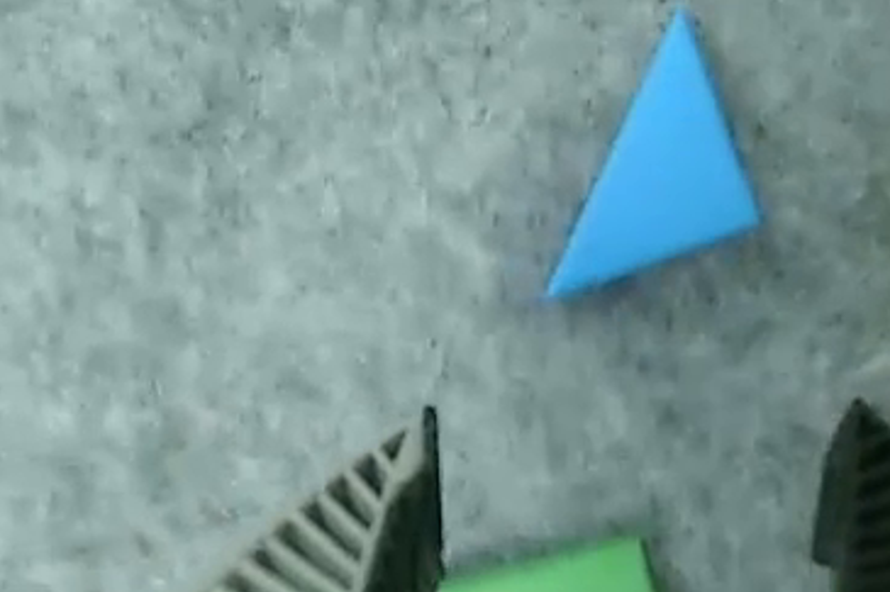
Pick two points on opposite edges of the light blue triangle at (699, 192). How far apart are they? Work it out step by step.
Real size ≈ 2.4 cm
Edges: (610, 151), (756, 219)
Size in pixels = √((756 − 610)² + (219 − 151)²) = 161 px
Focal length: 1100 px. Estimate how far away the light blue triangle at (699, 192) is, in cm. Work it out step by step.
Distance from the camera = focal length × real size ÷ size in pixels = 1100 × 2.4 ÷ 161 = 16.4 cm
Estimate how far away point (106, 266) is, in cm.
17.0
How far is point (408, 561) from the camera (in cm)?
11.3
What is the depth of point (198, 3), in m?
0.170
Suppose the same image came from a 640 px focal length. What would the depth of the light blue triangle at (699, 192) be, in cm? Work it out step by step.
Distance from the camera = focal length × real size ÷ size in pixels = 640 × 2.4 ÷ 161 = 9.5 cm
